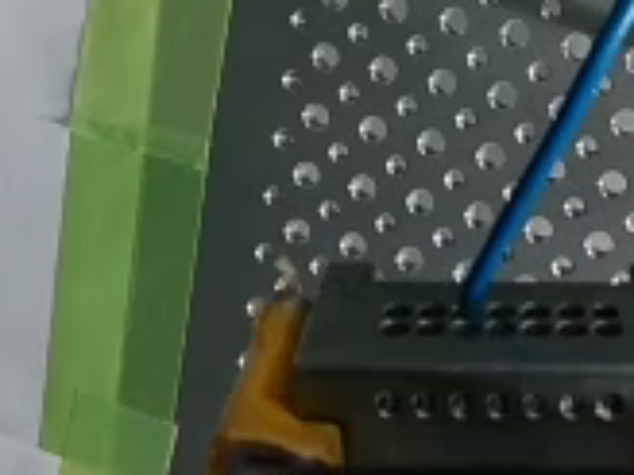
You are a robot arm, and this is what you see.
Guess how far the point at 593,125 is from the lens. Reply in plain English. Answer: About 35.4 centimetres.
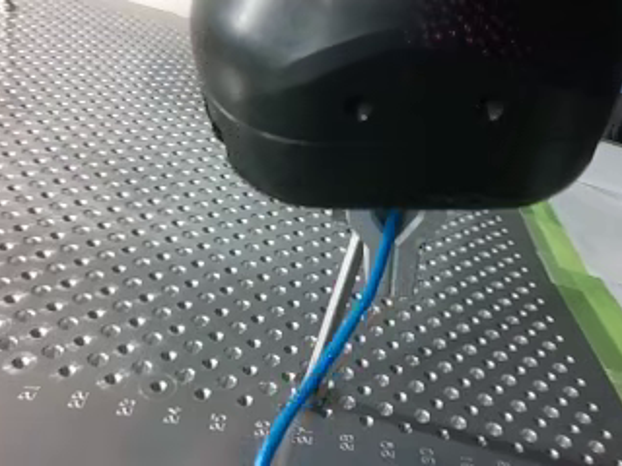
Guess how far the thin plain post at 335,301 is from the lens. Reply in plain English. Answer: About 25.8 centimetres.
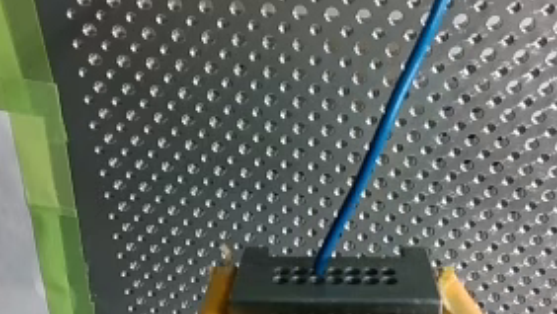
Guess how far the point at 548,46 is from the lens. Reply in plain English. Answer: About 36.6 centimetres.
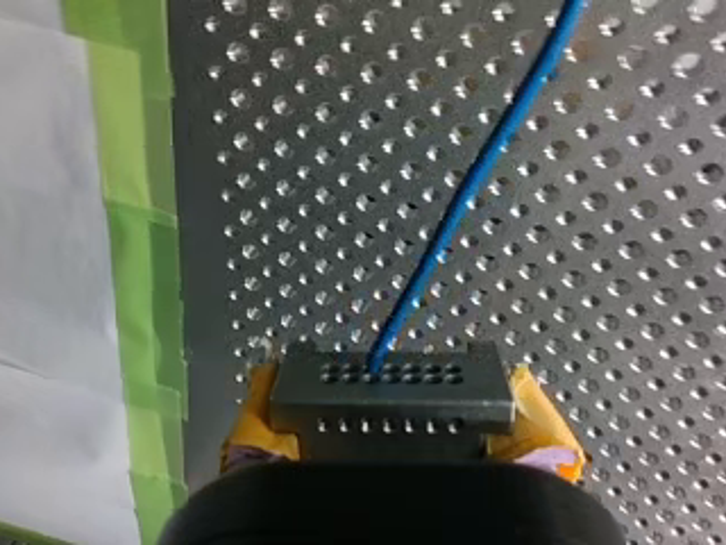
Guess how far the point at 250,264 is from the lens. Reply in plain English. Answer: About 35.9 centimetres.
